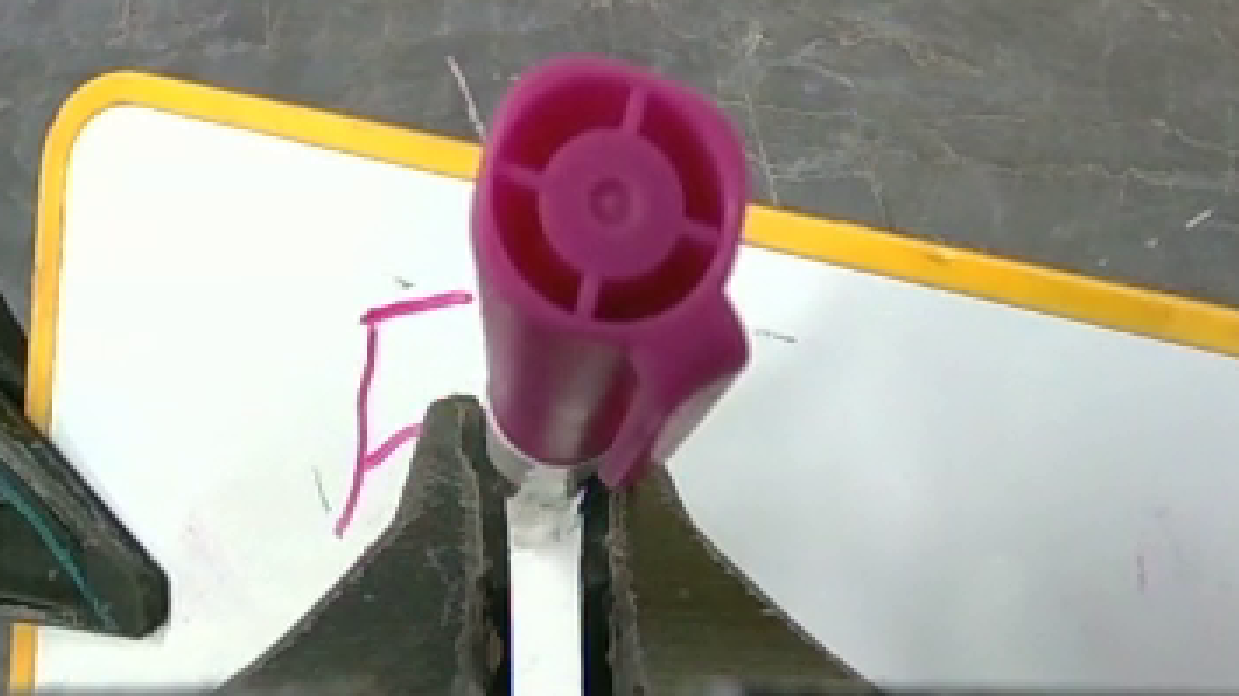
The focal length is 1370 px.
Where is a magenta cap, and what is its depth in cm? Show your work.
Pixel: (614, 190)
Edge pixels: (481, 272), (729, 272)
Size in the image = 729 - 481 = 248 px
Actual size ≈ 1.1 cm
Distance = focal length · actual size / size in the image = 1370 · 1.1 / 248 = 6.1 cm
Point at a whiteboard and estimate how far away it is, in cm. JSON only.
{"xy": [992, 494], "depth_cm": 19.0}
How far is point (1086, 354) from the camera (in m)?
0.182
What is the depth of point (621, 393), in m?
0.076
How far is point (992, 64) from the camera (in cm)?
38.3
